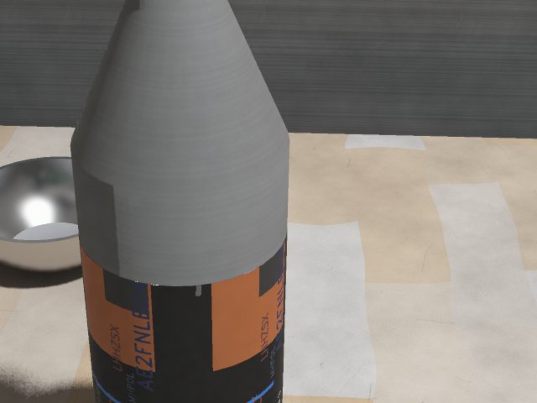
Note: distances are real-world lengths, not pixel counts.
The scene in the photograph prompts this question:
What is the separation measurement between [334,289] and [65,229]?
0.18 meters

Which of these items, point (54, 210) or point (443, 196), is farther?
point (443, 196)

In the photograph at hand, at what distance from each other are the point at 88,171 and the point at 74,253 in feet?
0.82

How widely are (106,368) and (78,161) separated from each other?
0.08 metres

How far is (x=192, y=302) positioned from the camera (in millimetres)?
340

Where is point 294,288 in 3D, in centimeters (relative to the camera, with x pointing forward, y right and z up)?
(59.3, 1.5, -5.1)

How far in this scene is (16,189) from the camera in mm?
640

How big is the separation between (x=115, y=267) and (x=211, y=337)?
0.04 m

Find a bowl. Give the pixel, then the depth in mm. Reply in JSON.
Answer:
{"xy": [39, 216], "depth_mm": 643}

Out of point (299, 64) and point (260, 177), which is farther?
point (299, 64)

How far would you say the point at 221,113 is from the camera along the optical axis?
1.046 ft

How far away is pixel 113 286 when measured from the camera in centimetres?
34.5

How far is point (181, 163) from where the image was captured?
1.039 ft

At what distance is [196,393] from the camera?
1.183ft

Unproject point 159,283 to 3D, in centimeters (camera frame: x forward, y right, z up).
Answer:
(33.6, -3.7, -2.7)

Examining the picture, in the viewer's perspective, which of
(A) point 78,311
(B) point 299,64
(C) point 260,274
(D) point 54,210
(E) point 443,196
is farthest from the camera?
(B) point 299,64

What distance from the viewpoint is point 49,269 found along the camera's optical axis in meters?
0.58

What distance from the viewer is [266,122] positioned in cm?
33.3
